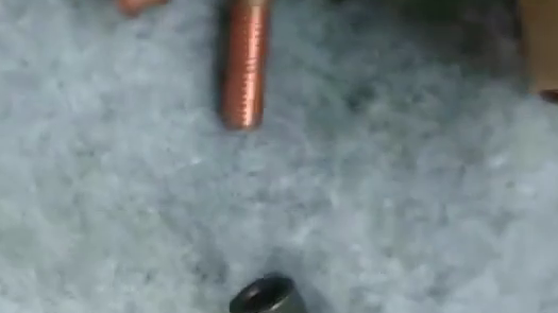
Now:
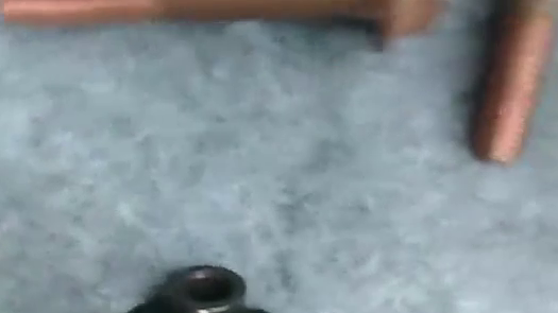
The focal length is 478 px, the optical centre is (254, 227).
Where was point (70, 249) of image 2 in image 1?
out of view
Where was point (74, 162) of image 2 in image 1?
out of view
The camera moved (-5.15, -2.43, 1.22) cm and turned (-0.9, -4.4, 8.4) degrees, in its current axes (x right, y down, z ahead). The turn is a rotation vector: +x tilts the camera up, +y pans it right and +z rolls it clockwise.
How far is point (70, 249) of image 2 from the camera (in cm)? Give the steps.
Same point in image 1: out of view, so can't triangulate
Estimated depth ~ 11.1 cm
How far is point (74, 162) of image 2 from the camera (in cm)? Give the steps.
Same point in image 1: out of view, so can't triangulate
Estimated depth ~ 10.1 cm
